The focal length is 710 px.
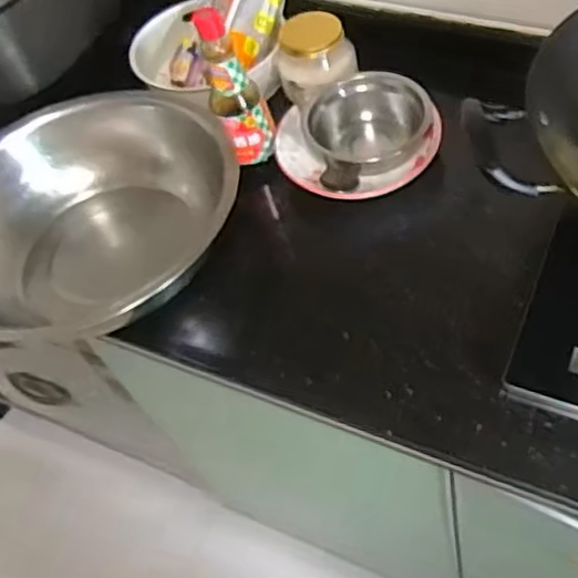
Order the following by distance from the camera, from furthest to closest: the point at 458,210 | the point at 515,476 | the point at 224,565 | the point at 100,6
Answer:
the point at 224,565 → the point at 100,6 → the point at 458,210 → the point at 515,476

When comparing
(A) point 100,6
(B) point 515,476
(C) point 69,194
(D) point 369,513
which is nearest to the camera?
(B) point 515,476

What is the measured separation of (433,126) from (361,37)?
0.990 ft

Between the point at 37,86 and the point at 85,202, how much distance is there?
0.706 feet

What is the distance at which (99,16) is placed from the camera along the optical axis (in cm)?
106.1

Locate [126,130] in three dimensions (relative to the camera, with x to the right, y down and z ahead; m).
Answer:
(-0.180, -0.187, 0.842)

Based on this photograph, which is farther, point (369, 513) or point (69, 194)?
point (369, 513)

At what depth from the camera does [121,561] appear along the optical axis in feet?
5.305

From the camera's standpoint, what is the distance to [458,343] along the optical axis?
2.336ft

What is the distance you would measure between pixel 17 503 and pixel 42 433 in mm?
150

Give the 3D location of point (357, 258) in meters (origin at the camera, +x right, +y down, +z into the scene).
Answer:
(0.080, -0.037, 0.793)

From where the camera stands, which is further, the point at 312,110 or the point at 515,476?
the point at 312,110

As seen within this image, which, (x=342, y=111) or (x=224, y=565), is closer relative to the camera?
(x=342, y=111)

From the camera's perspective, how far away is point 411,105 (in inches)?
32.67

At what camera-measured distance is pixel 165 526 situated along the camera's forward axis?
1.589m

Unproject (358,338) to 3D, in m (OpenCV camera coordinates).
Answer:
(0.077, 0.048, 0.751)

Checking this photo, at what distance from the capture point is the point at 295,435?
117.3 cm

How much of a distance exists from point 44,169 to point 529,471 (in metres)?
0.645

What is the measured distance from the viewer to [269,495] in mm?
1208

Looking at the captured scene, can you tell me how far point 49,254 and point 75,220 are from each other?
51 millimetres

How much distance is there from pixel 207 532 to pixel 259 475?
438 mm

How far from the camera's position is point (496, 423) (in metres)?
0.658

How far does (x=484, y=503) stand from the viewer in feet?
3.936
